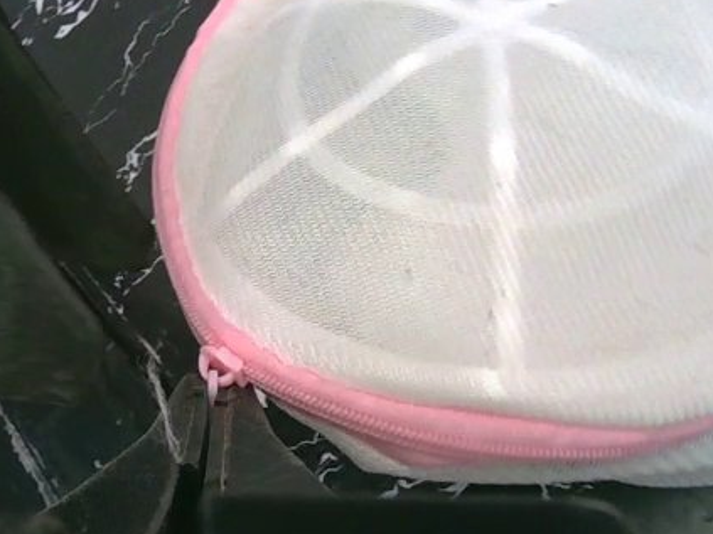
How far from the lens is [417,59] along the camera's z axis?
0.145 metres

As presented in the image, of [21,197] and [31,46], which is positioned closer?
[21,197]

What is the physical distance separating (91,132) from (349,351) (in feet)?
0.897

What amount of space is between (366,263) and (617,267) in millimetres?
44

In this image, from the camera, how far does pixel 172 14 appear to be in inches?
14.25

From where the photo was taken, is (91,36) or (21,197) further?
(91,36)

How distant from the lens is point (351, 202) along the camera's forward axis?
13.9 cm

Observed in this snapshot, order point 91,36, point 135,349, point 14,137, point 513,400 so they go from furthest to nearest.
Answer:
1. point 91,36
2. point 135,349
3. point 14,137
4. point 513,400

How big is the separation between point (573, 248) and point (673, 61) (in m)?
0.040

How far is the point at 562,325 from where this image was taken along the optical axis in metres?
0.133

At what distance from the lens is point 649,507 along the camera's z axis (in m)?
0.228

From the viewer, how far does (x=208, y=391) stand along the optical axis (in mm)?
128

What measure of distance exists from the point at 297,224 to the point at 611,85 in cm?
6.3

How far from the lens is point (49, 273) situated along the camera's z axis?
0.093m

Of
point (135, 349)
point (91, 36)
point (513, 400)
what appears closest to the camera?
point (513, 400)

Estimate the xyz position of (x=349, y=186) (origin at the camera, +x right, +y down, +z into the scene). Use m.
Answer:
(-0.002, -0.015, 0.140)

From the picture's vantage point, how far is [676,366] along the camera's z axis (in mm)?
132

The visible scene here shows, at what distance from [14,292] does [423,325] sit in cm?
7.1

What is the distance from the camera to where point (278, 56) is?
0.491ft

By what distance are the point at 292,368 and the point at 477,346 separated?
33 mm

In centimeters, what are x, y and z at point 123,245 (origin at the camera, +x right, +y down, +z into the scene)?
(-5.9, -0.6, 18.0)

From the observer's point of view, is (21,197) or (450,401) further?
(21,197)

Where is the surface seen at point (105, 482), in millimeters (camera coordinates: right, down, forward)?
(-31, 27, 86)
